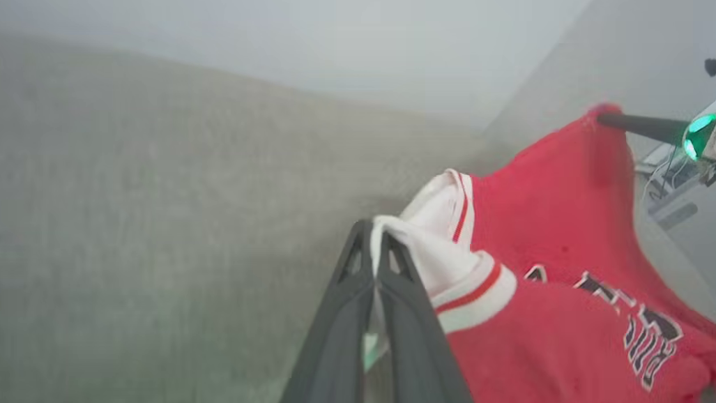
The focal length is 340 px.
Input: Distance of the spot at pixel [259, 371] from the lens (cm)?
Output: 17.3cm.
Input: For this image, determine the depth of the spot at pixel [280, 323]. [cm]
Output: 19.2cm.
Input: Does the camera see the spot at pixel [120, 181] at a greater distance than the spot at pixel [199, 13]?
Output: No.
Input: What's the z-distance of the spot at pixel [541, 57] from the camera (cm)?
Output: 59.4cm.
Input: Give me the depth of the spot at pixel [240, 173]. [cm]
Output: 25.3cm.
Input: Estimate depth: the spot at pixel [4, 189]. [cm]
Output: 18.5cm.
